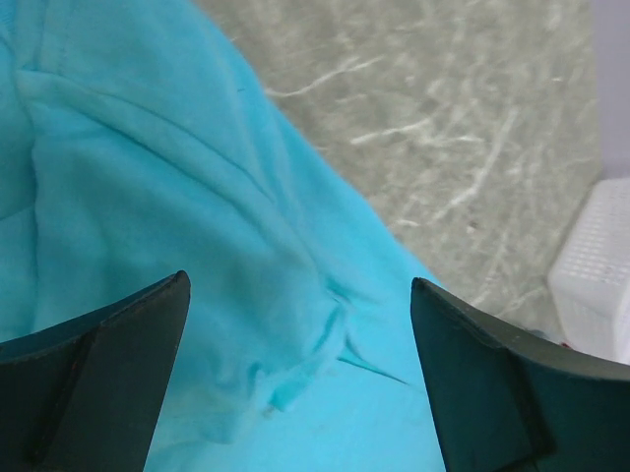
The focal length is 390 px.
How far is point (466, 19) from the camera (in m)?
0.28
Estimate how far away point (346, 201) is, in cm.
25.0
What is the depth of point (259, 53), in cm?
18.8
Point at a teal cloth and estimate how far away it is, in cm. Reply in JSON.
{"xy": [152, 162], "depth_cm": 15.8}
